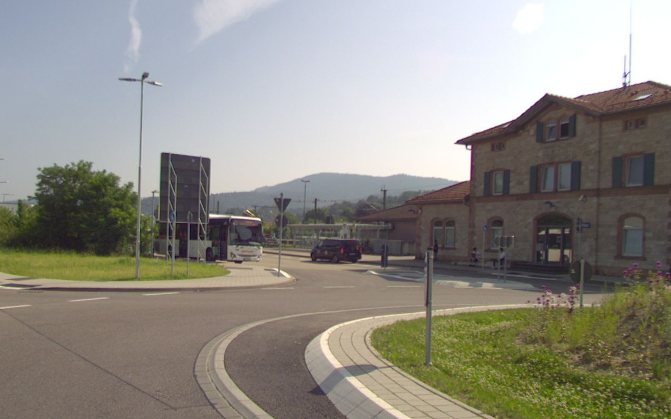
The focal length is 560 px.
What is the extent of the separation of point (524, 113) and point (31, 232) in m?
39.0

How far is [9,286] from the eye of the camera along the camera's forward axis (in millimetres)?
19800

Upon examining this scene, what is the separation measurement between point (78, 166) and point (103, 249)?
26.2 ft

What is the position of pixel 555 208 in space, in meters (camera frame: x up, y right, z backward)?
(0.00, 12.82, -35.58)

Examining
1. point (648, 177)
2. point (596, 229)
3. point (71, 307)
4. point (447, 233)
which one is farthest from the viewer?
point (447, 233)

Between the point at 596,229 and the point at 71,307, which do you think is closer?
the point at 71,307

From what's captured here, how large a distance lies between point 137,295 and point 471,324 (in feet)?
37.5

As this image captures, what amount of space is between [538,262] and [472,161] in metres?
8.58

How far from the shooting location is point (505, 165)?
1540 inches

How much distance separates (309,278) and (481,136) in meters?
18.4

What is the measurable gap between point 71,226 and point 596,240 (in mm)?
34724

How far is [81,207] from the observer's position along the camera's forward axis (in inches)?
1472

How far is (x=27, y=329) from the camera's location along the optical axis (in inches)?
376

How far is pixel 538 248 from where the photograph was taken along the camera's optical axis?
119 ft

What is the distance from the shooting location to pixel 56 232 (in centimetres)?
3914

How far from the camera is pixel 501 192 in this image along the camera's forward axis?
39497 mm

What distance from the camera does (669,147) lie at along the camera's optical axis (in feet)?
100

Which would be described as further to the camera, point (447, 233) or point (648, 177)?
point (447, 233)

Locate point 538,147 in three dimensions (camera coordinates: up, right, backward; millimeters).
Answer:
(3619, 12218, -36873)

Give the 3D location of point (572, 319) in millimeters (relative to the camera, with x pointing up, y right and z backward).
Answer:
(-1613, 3497, -8976)

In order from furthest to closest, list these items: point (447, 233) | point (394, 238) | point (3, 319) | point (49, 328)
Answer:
point (394, 238), point (447, 233), point (3, 319), point (49, 328)

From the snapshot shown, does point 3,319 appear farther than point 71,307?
No

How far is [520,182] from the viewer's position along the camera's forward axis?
124ft
